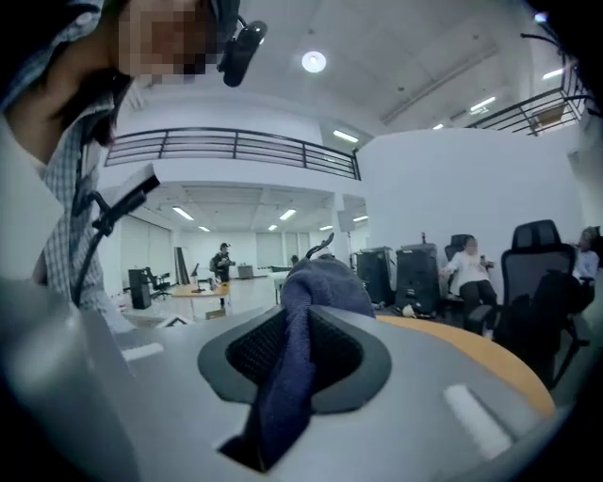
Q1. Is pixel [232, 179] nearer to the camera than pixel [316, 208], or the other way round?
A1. Pixel [232, 179] is closest.

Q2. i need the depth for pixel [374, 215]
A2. Approximately 2.88 meters.

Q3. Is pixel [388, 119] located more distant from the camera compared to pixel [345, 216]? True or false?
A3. true

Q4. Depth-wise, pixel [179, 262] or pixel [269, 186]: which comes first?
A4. Looks like pixel [269, 186].

